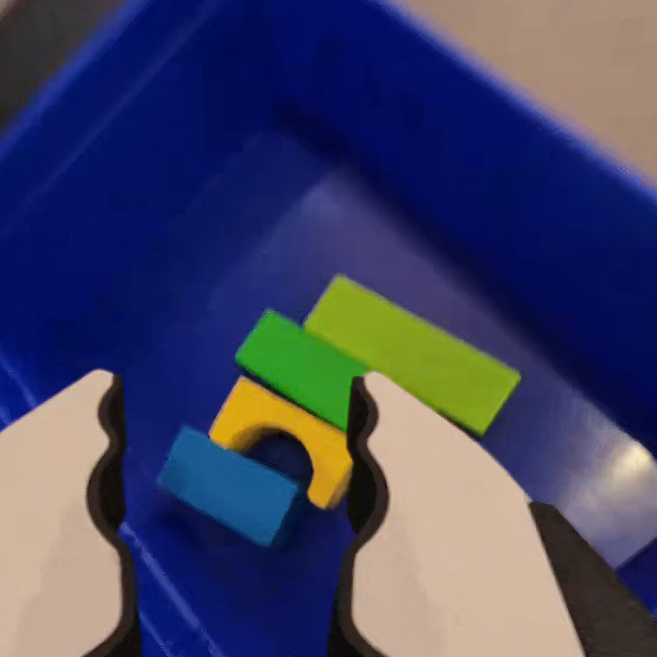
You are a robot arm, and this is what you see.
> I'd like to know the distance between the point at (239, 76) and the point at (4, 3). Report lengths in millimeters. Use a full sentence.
The 3D distance between the point at (239, 76) and the point at (4, 3) comes to 210 mm.
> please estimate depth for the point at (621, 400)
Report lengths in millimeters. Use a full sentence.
Measured from the camera, the point at (621, 400) is 274 mm away.
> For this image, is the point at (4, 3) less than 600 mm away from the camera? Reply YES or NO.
YES
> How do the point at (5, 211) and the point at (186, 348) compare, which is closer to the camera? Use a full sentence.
Between the point at (5, 211) and the point at (186, 348), the one more in the foreground is the point at (5, 211).
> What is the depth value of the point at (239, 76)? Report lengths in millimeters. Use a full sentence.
The point at (239, 76) lies at roughly 308 mm from the camera.
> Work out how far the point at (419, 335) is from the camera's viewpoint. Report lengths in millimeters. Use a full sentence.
Seen from the camera, the point at (419, 335) lies at a depth of 279 mm.
